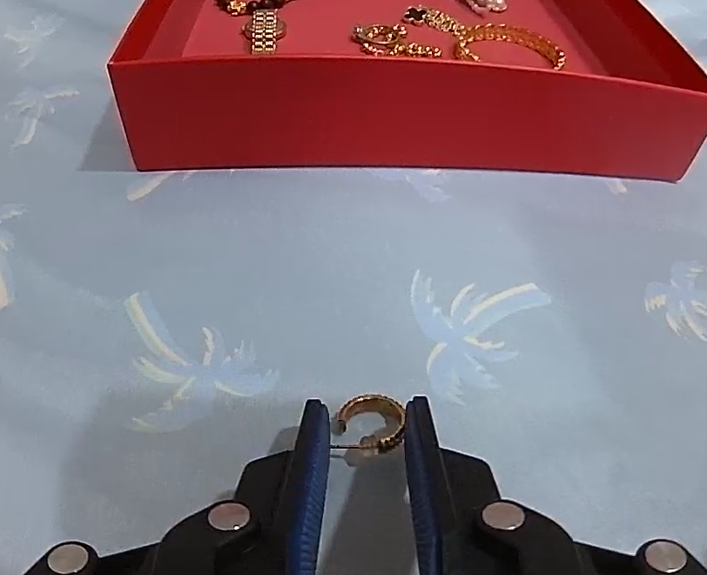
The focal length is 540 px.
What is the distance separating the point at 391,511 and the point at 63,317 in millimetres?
112

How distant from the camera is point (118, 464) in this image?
12.3 centimetres

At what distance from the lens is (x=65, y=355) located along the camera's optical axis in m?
0.141

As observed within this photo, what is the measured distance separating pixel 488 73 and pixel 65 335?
160 millimetres

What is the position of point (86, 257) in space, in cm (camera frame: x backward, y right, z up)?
(-16.5, -9.0, 1.0)

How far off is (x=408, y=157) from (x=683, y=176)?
0.453ft

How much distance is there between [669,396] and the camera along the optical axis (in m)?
0.144

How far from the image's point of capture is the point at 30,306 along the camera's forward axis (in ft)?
0.493

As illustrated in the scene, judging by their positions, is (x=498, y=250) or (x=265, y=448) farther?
(x=498, y=250)

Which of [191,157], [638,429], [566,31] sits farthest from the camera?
[566,31]

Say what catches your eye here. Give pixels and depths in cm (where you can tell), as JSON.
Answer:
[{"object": "bed", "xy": [276, 276], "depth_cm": 16.5}, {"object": "chain bracelet", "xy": [512, 44]}]

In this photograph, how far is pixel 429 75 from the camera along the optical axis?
16.7cm

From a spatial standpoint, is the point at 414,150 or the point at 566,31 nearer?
the point at 414,150

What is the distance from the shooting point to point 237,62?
6.27 inches

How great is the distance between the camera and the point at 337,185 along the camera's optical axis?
193 mm

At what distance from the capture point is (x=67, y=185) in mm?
186

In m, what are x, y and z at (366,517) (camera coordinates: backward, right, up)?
(-0.120, 0.003, -0.055)

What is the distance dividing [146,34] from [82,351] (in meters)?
0.130
